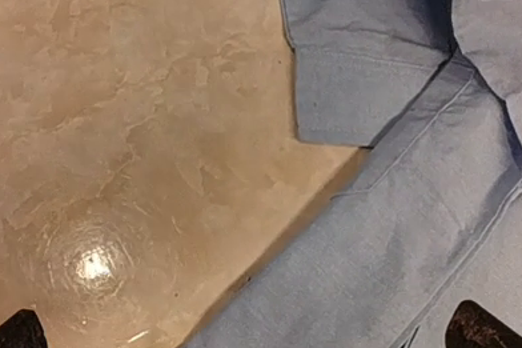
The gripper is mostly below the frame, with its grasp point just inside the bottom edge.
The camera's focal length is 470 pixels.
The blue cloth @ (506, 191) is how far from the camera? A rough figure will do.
24 cm

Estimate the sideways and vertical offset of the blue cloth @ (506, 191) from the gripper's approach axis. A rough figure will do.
15 cm to the right, then 6 cm down

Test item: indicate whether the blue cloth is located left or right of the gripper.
Right

